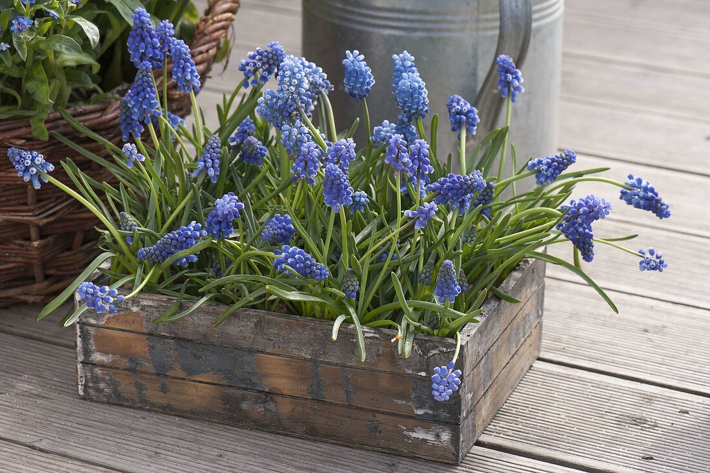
Input: What's the overall length of the weathered wood box at (314, 371)? Answer in cm.
Output: 39 cm
Input: Need depth of the weathered wood box at (314, 371) from the camera. Answer in cm.
Output: 120 cm
Input: How much length does the muscari flower spike at (175, 245) have? Answer in cm.
Output: 6 cm
